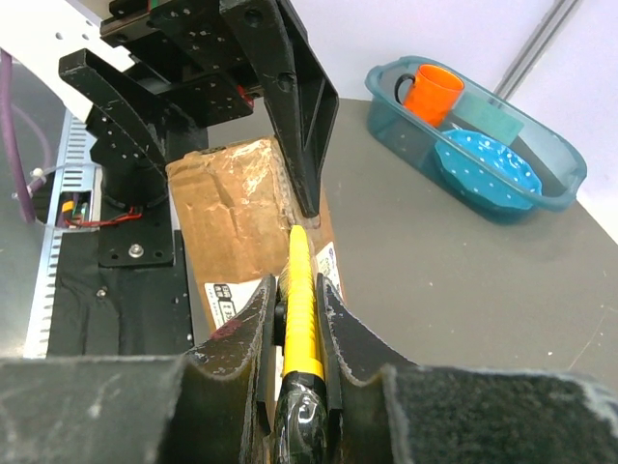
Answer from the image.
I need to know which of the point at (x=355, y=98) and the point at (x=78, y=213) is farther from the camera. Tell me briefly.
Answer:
the point at (x=355, y=98)
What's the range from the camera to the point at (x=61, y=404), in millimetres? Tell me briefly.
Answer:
Looks like 31 mm.
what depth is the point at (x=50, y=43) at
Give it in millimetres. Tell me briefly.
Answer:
292 mm from the camera.
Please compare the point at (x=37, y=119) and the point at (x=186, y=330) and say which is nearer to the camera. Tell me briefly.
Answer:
Pretty sure it's the point at (x=186, y=330).
